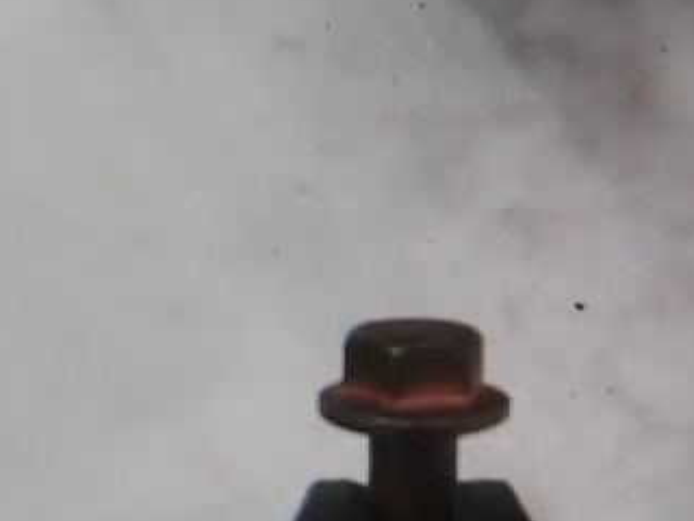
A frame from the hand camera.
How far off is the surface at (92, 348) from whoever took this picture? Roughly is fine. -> 224 mm
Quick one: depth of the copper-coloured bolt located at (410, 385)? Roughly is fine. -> 110 mm
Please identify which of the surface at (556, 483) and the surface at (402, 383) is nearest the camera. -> The surface at (402, 383)
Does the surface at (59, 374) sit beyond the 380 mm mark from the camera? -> Nope
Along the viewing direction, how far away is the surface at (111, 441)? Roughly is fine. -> 217 mm
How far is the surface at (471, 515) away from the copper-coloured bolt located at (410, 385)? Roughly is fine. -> 14 mm
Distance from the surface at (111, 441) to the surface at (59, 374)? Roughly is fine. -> 19 mm
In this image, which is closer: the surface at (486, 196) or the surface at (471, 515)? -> The surface at (471, 515)
